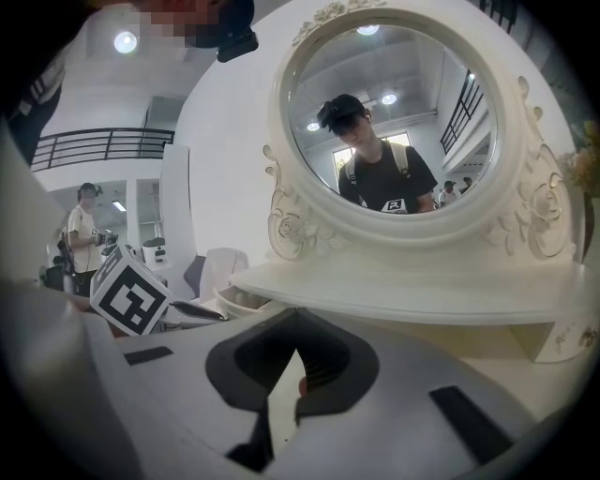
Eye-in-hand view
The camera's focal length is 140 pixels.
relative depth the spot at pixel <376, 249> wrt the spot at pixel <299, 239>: -0.096 m
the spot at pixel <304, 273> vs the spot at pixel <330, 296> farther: The spot at pixel <304, 273>
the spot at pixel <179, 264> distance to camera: 1.020 m
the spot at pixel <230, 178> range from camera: 0.554 m
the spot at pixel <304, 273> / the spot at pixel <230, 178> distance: 0.526 m
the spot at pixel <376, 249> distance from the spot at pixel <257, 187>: 0.402 m
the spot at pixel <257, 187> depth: 0.450 m
